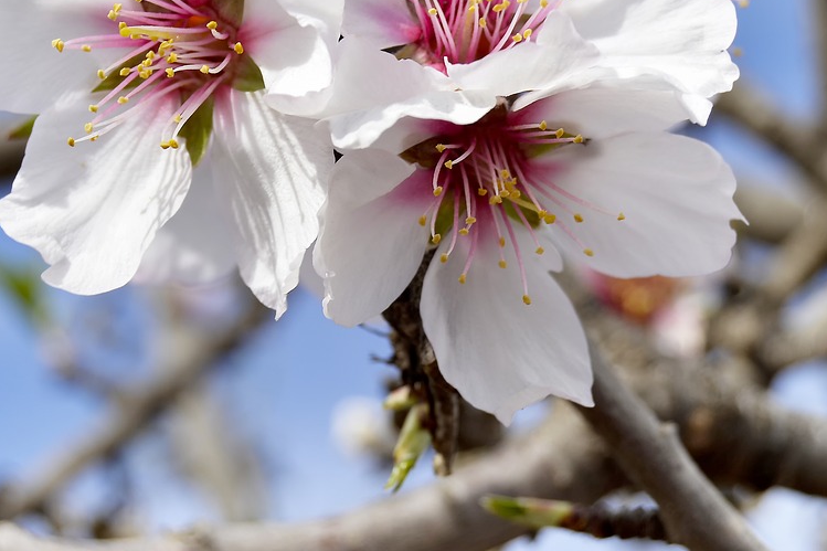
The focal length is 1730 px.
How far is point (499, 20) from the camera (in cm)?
15.4
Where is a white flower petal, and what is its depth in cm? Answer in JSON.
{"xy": [268, 189], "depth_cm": 14.8}
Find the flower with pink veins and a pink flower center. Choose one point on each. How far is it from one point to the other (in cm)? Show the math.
Flower with pink veins: at (151, 52), depth ~ 15.9 cm
Pink flower center: at (497, 189), depth ~ 14.9 cm
Gap across the image ~ 3.3 cm
Depth gap = 15.9 - 14.9 = 1.0 cm
Total distance = sqrt(gap across the image**2 + depth gap**2) = sqrt(3.3**2 + 1.0**2) = 3.4 cm
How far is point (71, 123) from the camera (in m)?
0.15
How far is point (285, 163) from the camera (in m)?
0.15
